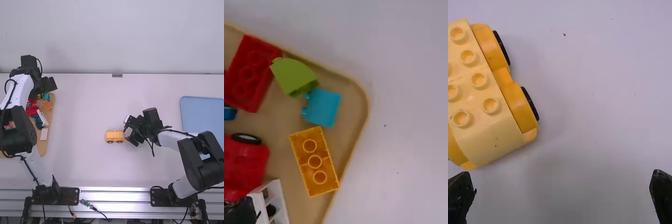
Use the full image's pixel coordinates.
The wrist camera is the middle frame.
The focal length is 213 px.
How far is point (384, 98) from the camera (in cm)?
22.9
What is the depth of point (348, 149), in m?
0.229
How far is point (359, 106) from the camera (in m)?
0.227
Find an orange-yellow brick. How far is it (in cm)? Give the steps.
Position in the image: (323, 162)
Edge pixels: (304, 129), (325, 193)
Span in pixels = sqrt((325 - 304)^2 + (193 - 129)^2) = 67 px
Real span: about 6.5 cm
Distance from the camera = focal length * real span / span in pixels = 213 * 6.5 / 67 = 20.7 cm
